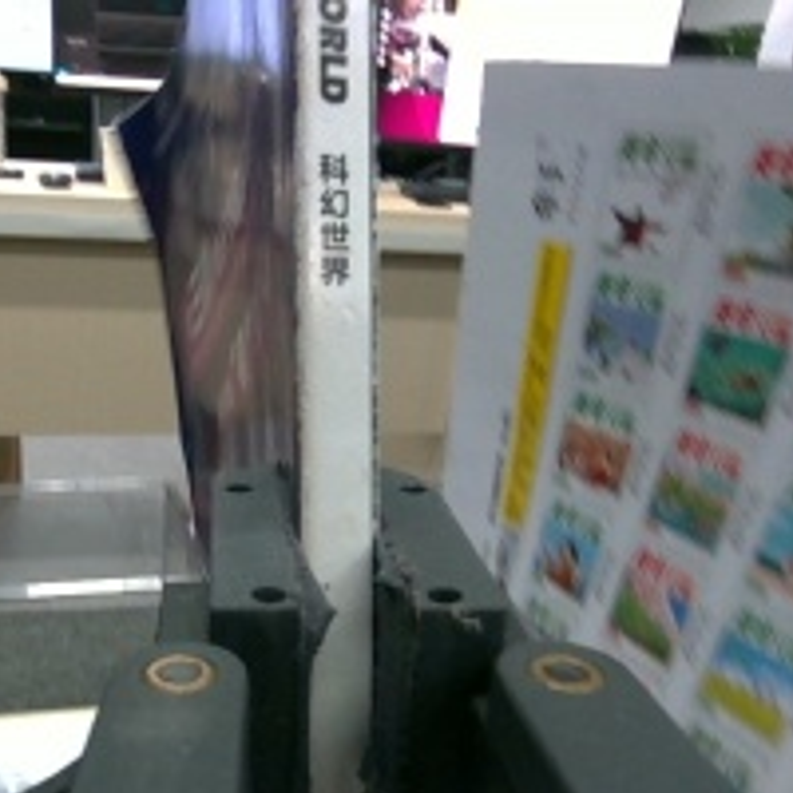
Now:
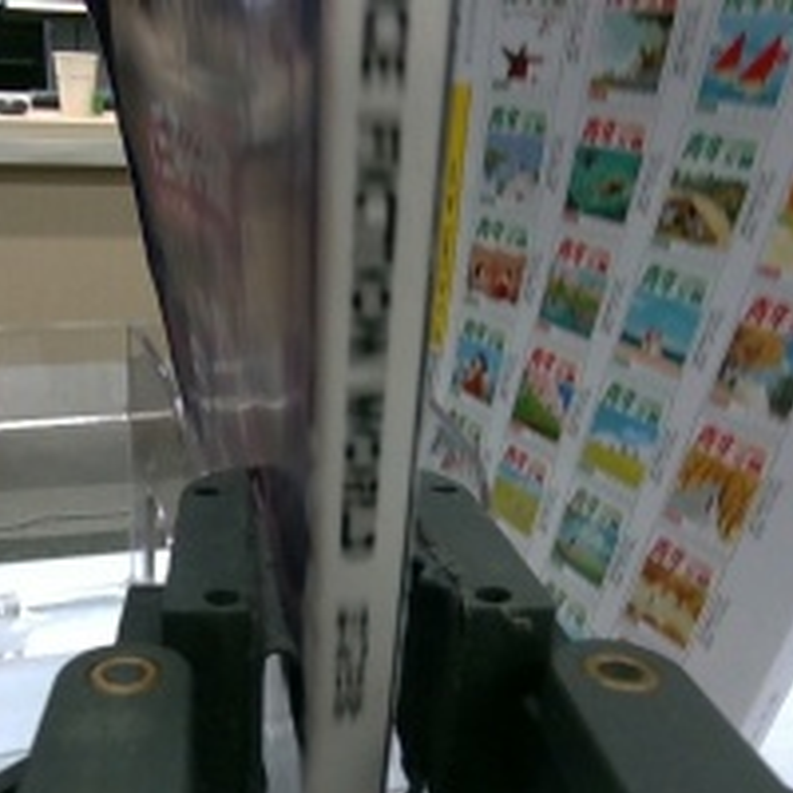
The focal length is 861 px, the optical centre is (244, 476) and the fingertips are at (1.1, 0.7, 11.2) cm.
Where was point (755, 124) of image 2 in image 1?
out of view
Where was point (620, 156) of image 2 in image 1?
[759, 348]
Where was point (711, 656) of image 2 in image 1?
out of view
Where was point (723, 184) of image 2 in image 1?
out of view
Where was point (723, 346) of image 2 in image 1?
out of view
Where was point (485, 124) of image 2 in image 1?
[588, 291]
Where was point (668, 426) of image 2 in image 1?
out of view
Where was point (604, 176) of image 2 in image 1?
[737, 367]
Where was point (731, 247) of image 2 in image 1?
out of view
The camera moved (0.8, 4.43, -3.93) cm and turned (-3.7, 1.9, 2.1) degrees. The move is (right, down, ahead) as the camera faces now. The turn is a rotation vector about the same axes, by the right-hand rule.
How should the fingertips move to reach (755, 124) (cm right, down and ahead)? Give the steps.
Same point in image 1: out of view, so can't triangulate
Estimated depth ≈ 21.6 cm
Right of the camera ≈ 13.0 cm
Down from the camera ≈ -8.9 cm
Offset = (right, down, depth) − fingertips = (13.0, -8.9, 21.6) − (1.1, 0.7, 11.2) = (11.9, -9.6, 10.4) cm
Is that point where the fingertips would close? no
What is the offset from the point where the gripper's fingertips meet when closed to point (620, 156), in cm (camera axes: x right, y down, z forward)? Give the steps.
Same point in image 1: (759, 348)
Lens distortion: small
With the camera's turn undone = (759, 348) rotated by (3.7, -1.9, -2.1) degrees = (721, 275)
Parallax in y = 275 − 156 = 119 px
Pixels from centre = 275 − 476 = -201 px
Depth = (focal length × move down − pixels from centre × move ahead) / parallax = (861 × 4.43 − (-201) × (-3.93)) / 119 = (3814.23 − 789.93) / 119 = 3024.3 / 119 = 25.4 cm
Right of the camera = (x − centre x) × depth / focal length = (620 − 244) × 25.4 / 861 = 11.1 cm
Down from the camera = (y − centre y) × depth / focal length = (156 − 476) × 25.4 / 861 = -9.4 cm
Offset = (right, down, depth) − fingertips = (11.1, -9.4, 25.4) − (1.1, 0.7, 11.2) = (10.0, -10.1, 14.2) cm
Is that point where the fingertips would close? no
